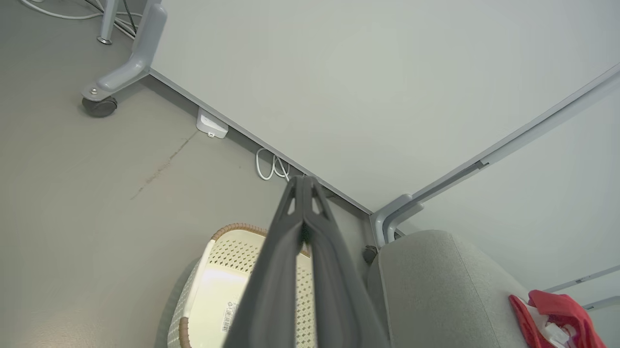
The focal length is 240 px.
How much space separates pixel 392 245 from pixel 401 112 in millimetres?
401

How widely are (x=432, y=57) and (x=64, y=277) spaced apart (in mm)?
854

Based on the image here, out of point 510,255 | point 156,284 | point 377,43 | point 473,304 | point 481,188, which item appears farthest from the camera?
point 510,255

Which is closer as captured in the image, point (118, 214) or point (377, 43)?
point (118, 214)

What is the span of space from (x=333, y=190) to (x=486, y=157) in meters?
0.52

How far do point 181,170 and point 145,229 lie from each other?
0.577 feet

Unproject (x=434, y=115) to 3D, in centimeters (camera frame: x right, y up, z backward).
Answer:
(36.3, 14.6, -67.5)

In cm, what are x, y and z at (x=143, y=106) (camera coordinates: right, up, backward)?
(-45.6, 16.6, -64.1)

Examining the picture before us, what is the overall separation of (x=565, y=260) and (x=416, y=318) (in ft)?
3.76

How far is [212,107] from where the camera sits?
2.291 ft

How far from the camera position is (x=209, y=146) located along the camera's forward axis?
2.332 feet

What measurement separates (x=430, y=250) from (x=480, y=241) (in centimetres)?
61.4

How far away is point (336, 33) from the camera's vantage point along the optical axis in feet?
1.83

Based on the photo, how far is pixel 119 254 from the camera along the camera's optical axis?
415 millimetres

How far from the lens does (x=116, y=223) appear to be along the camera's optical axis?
17.39 inches

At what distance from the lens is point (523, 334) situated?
17.52 inches

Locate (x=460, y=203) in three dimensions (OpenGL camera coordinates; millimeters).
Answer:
(578, -141, -890)

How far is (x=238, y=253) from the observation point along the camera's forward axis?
1.595 ft

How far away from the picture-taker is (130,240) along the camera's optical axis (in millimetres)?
441

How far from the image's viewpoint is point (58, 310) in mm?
325

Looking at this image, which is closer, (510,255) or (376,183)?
(376,183)

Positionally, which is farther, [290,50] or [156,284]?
[290,50]

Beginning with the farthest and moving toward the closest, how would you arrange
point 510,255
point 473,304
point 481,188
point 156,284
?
point 510,255, point 481,188, point 473,304, point 156,284
